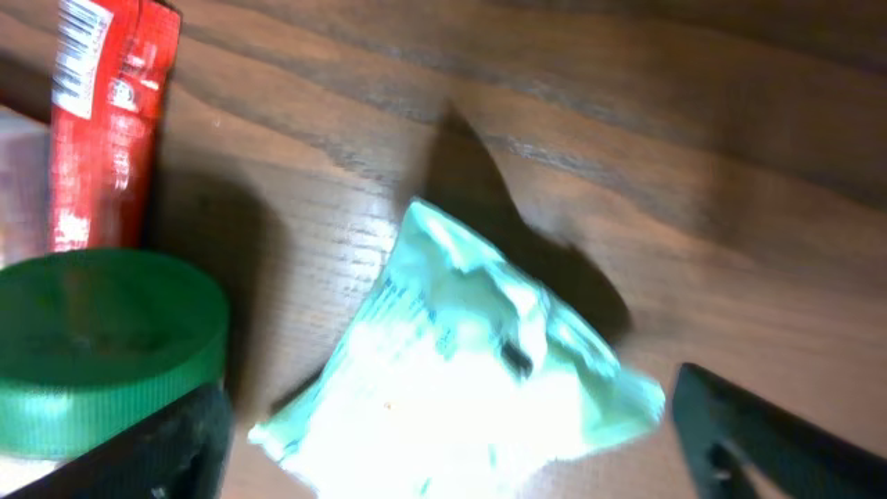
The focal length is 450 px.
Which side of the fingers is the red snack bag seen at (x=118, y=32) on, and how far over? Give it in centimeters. 9.3 left
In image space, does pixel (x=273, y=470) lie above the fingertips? no
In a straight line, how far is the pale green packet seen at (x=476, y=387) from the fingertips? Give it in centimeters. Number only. 1.1
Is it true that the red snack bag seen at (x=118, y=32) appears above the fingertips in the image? yes
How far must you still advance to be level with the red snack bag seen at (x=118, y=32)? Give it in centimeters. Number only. 6.9
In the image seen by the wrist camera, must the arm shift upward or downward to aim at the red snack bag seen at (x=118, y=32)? up
